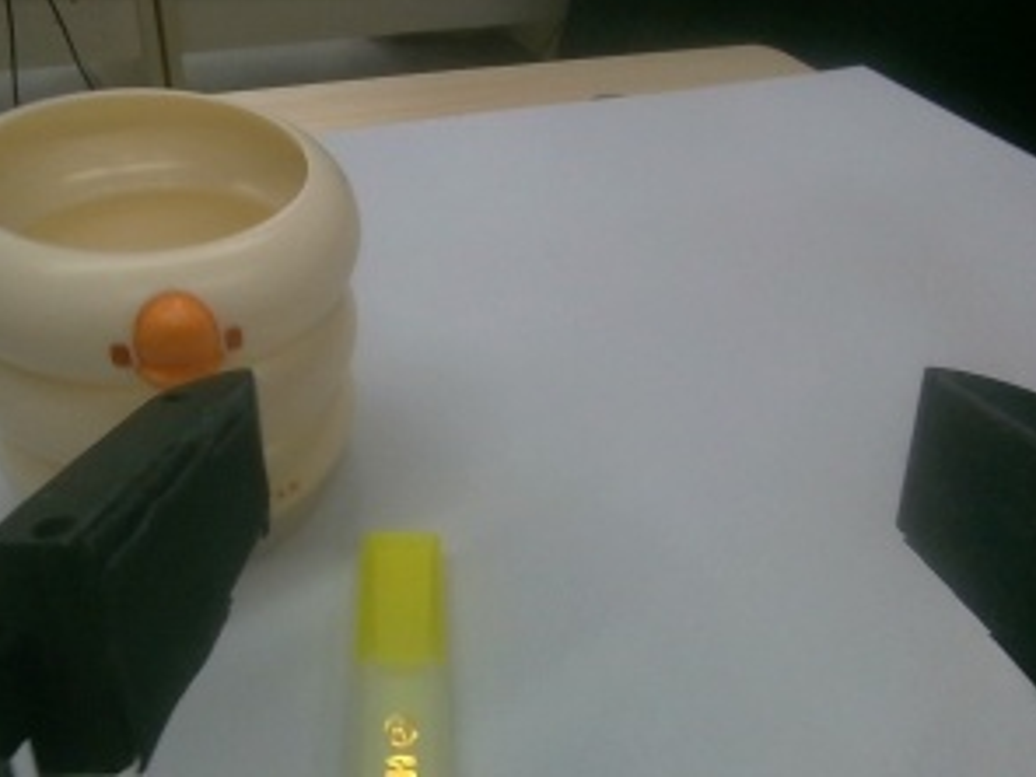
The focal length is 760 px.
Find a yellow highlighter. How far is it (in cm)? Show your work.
Pixel: (400, 656)
Opposite edges: (355, 654), (446, 654)
Size in pixels = 446 − 355 = 91 px
Actual size ≈ 2.4 cm
Distance = focal length × actual size ÷ size in pixels = 760 × 2.4 ÷ 91 = 20.0 cm
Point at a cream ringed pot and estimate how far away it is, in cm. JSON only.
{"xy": [141, 267], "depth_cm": 15.6}
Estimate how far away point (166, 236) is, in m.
0.221
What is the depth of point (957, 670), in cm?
23.2
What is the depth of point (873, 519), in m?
0.271
